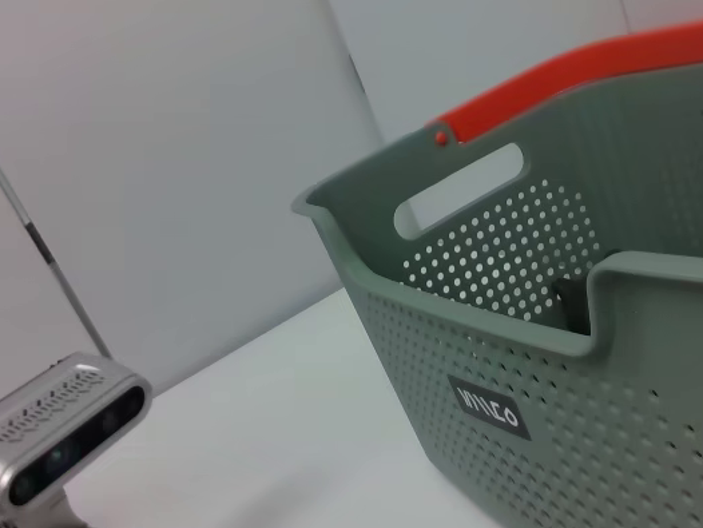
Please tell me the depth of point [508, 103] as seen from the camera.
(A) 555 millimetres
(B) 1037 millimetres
A

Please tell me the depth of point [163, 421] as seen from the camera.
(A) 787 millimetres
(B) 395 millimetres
A

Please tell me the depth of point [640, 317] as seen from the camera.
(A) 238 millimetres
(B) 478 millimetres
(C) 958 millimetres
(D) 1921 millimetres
A

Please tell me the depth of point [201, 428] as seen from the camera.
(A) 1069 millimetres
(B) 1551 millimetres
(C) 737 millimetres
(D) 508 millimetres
C

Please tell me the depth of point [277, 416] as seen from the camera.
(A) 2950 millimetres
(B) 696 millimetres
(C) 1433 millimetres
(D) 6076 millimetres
B

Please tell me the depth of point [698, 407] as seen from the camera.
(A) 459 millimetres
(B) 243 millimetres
B

